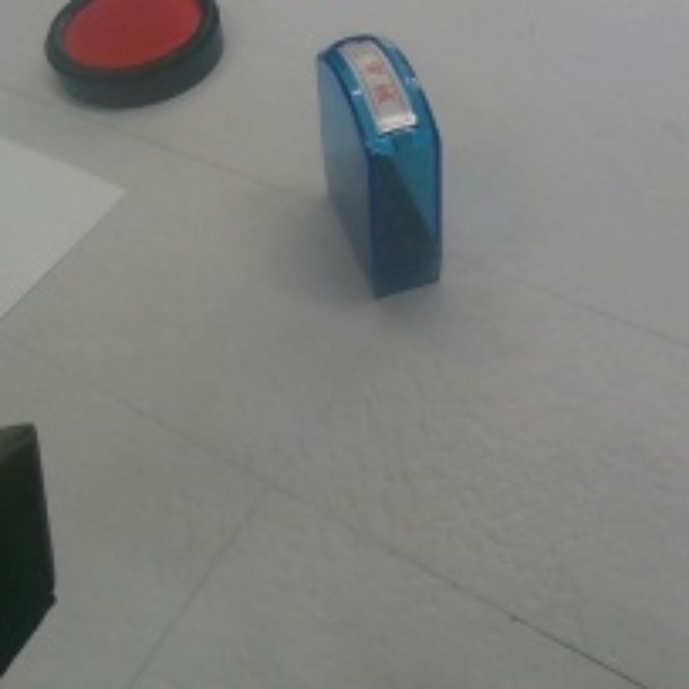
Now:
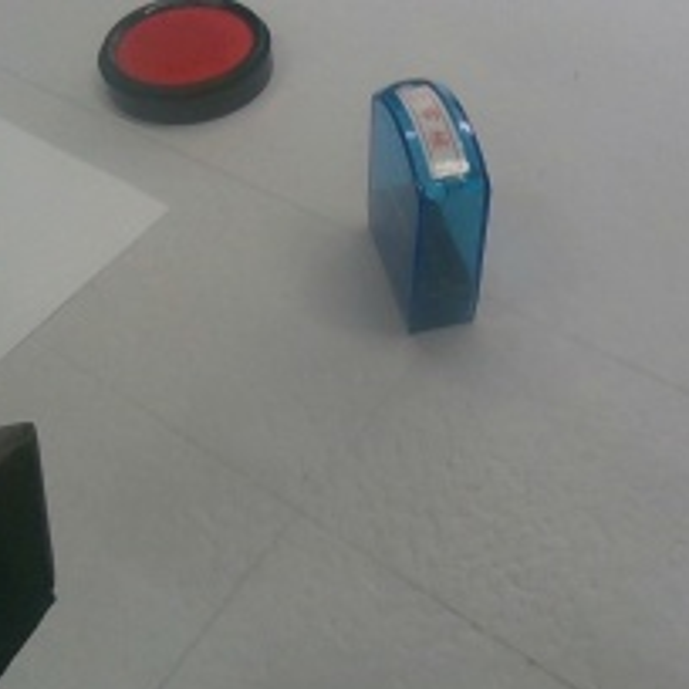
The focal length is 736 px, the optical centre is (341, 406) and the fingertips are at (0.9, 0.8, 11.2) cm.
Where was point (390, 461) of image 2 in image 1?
[361, 427]
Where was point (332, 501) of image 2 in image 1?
[304, 472]
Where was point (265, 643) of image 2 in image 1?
[243, 619]
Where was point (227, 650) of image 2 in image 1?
[206, 629]
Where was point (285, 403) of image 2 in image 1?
[252, 378]
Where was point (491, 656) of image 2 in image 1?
[474, 616]
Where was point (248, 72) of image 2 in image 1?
[197, 48]
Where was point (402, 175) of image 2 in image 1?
[351, 134]
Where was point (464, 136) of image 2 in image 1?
[410, 89]
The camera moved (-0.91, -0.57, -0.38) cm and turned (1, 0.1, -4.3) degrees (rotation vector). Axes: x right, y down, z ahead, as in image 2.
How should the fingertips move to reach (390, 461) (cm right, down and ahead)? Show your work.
Match in image 1: (361, 427)
Lens distortion: small
Corrected for the turn = (361, 427) rotated by (-1, -0.1, 4.3) degrees = (358, 441)
Shift in x = 358 − 390 = -32 px
Pixels from centre = 358 − 341 = 17 px
Depth = (focal length × move right − pixels from centre × move ahead) / shift = (736 × (-0.91) − 17 × (-0.38)) / (-32) = (-669.76 − (-6.46)) / (-32) = -663.3 / (-32) = 20.7 cm
Right of the camera = (x − centre x) × depth / focal length = (390 − 341) × 20.7 / 736 = 1.4 cm
Down from the camera = (y − centre y) × depth / focal length = (461 − 406) × 20.7 / 736 = 1.5 cm
From the fingertips = (right, down, depth) − fingertips = (1.4, 1.5, 20.7) − (0.9, 0.8, 11.2) = (0.5, 0.7, 9.5) cm
If I closed now, would that point be between the fingertips? no
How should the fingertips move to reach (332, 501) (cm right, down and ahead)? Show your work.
Match in image 1: (304, 472)
Lens distortion: small
Corrected for the turn = (304, 472) rotated by (-1, -0.1, 4.3) degrees = (297, 482)
Shift in x = 297 − 332 = -35 px
Pixels from centre = 297 − 341 = -44 px
Depth = (focal length × move right − pixels from centre × move ahead) / shift = (736 × (-0.91) − (-44) × (-0.38)) / (-35) = (-669.76 − 16.72) / (-35) = -686.48 / (-35) = 19.6 cm
Right of the camera = (x − centre x) × depth / focal length = (332 − 341) × 19.6 / 736 = -0.2 cm
Down from the camera = (y − centre y) × depth / focal length = (501 − 406) × 19.6 / 736 = 2.5 cm
From the fingertips = (right, down, depth) − fingertips = (-0.2, 2.5, 19.6) − (0.9, 0.8, 11.2) = (-1.1, 1.7, 8.4) cm
If I closed now, would that point be between the fingertips? no
